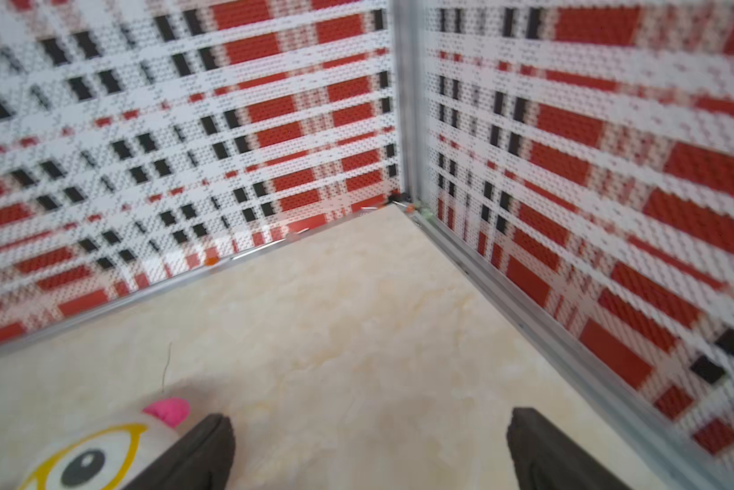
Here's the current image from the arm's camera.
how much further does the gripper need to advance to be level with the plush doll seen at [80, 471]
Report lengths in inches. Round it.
~2 inches
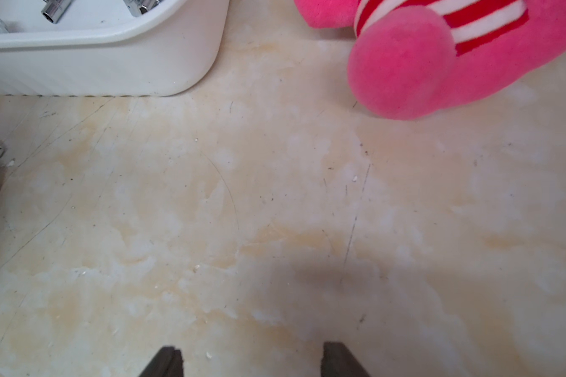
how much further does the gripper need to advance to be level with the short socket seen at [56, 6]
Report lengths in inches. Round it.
~9 inches
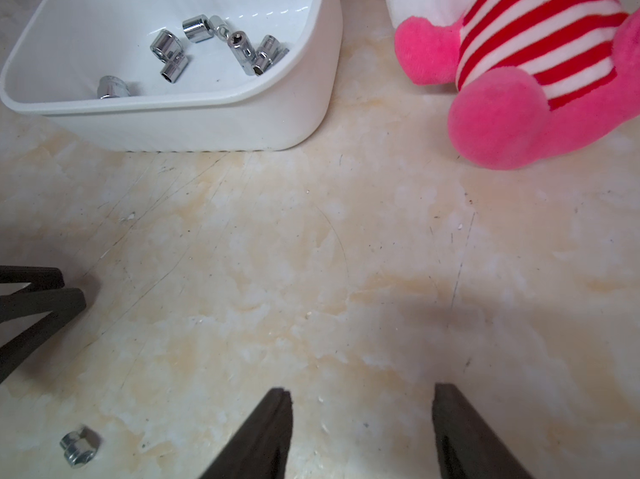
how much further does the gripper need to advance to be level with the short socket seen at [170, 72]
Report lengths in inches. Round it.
~9 inches
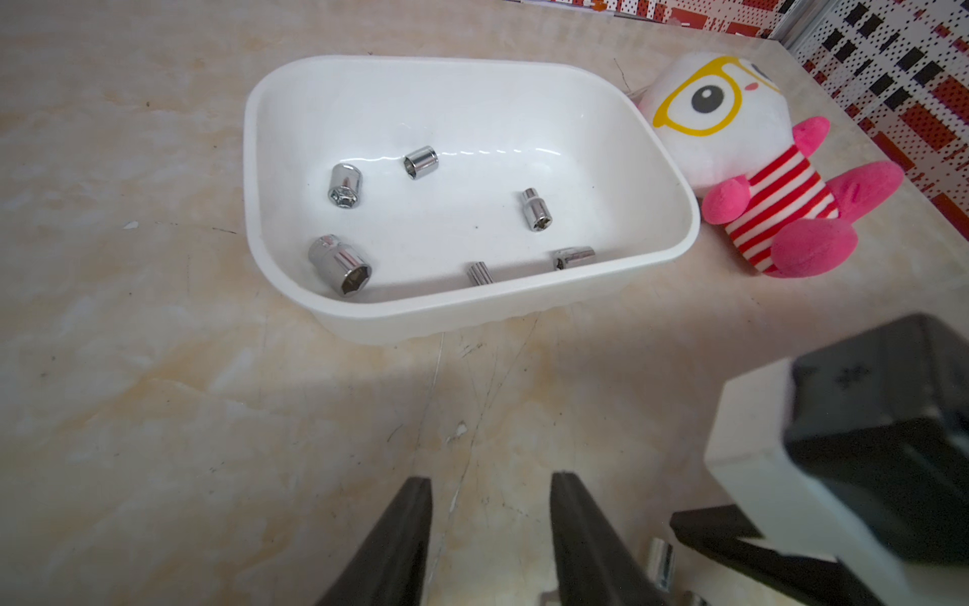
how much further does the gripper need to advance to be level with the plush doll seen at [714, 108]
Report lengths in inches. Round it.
~9 inches
